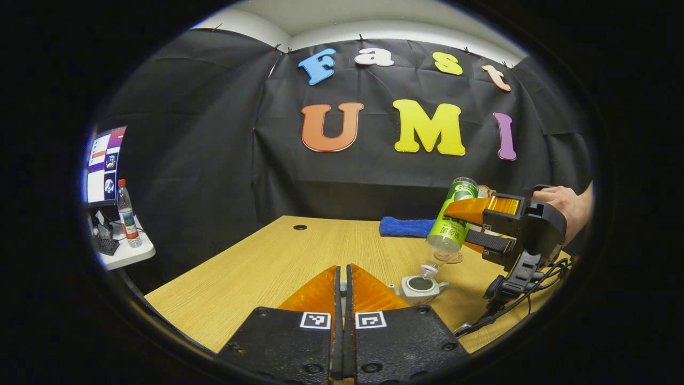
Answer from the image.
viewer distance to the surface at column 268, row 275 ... 12 in
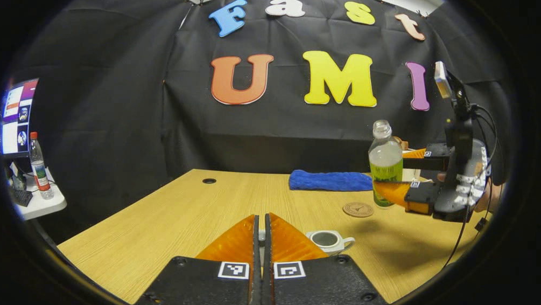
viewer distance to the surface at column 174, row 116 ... 30 in
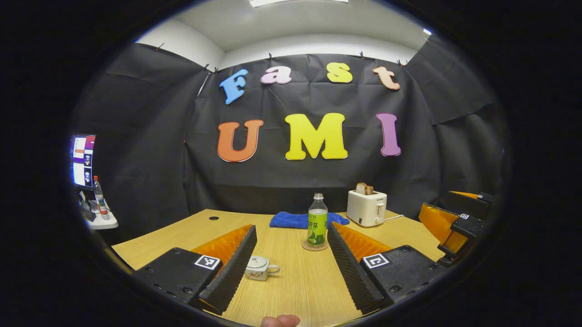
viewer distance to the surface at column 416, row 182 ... 22 in
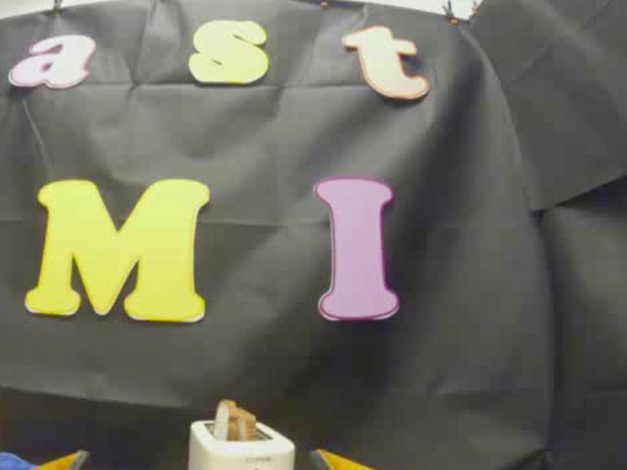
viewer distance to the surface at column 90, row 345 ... 24 in
